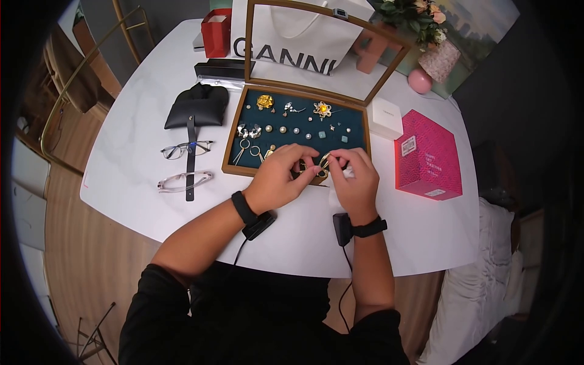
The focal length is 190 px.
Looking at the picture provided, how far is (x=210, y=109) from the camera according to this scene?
0.402 meters

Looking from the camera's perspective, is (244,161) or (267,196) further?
(244,161)

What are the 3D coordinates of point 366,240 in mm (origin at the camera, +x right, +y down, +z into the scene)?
(139, 126, 347)

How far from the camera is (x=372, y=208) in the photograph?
0.337 metres

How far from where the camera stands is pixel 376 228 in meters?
0.340

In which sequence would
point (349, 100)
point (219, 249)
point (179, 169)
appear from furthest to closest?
1. point (349, 100)
2. point (179, 169)
3. point (219, 249)

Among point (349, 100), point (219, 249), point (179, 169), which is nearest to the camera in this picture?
point (219, 249)

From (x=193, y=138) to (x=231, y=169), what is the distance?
0.134 metres

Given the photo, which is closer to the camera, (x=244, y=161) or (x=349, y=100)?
(x=244, y=161)

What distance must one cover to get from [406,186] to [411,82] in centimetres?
52.3

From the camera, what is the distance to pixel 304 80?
0.525m

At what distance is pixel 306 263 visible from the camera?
0.375 meters

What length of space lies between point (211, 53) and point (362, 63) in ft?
1.738

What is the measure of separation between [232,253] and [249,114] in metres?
0.322

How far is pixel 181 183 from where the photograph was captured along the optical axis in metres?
0.367

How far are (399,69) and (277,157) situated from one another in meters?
0.718

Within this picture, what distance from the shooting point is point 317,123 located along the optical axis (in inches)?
17.99

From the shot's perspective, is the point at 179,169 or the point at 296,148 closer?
the point at 296,148

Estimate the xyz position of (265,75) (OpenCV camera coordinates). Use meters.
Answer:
(-0.099, -0.311, 0.500)

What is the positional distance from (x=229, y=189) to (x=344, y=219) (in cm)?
25.2

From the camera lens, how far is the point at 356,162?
1.031 ft

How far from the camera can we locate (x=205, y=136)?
16.06 inches

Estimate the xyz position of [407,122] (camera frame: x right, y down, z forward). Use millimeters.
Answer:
(315, -159, 456)
